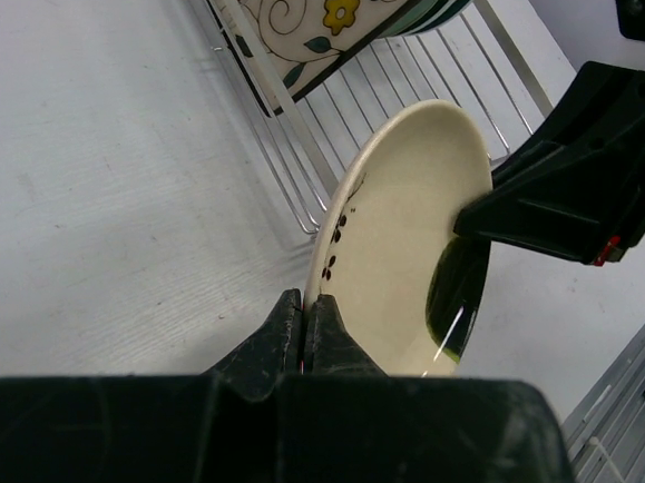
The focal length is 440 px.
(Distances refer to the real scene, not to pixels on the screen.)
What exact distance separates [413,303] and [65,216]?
10.19 inches

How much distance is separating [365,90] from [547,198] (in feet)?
1.065

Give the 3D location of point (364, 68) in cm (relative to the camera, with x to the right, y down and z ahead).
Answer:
(5.0, -20.4, 52.1)

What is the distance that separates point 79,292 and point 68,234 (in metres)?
0.044

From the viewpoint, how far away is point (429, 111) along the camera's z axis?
0.174 meters

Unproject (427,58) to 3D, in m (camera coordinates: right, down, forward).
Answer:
(0.140, -0.244, 0.586)

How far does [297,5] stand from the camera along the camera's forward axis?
1.205ft

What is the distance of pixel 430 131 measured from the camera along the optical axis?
0.612 feet

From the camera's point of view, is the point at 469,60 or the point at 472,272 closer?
the point at 472,272

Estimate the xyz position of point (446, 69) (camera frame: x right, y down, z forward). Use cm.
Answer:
(16.8, -23.3, 59.7)

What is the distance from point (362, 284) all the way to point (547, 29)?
859 millimetres

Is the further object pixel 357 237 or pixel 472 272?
pixel 472 272

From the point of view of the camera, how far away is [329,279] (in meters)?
0.162

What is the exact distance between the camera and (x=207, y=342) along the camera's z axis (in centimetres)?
33.0

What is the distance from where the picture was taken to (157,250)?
13.33 inches

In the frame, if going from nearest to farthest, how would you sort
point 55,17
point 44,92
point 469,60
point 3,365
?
point 3,365 → point 44,92 → point 55,17 → point 469,60

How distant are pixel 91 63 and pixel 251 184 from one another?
165 millimetres

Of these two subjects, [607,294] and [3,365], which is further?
[607,294]

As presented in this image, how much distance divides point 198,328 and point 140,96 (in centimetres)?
20.8

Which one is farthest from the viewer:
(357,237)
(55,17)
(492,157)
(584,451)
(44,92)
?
(492,157)

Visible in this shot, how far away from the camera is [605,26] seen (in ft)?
2.468

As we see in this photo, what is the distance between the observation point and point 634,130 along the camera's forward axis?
21.1cm

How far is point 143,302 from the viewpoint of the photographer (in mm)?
320
